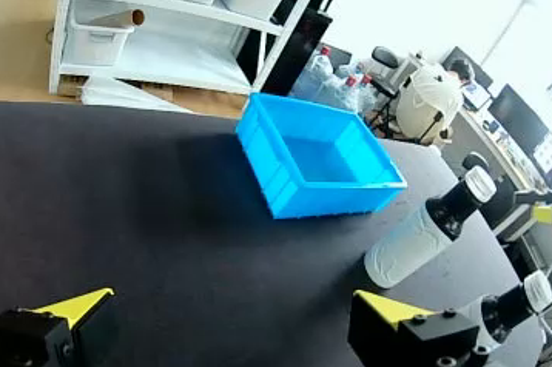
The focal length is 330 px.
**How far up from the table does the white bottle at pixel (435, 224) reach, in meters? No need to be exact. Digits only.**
0.19

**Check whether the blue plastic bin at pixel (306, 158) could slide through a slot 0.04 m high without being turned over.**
no

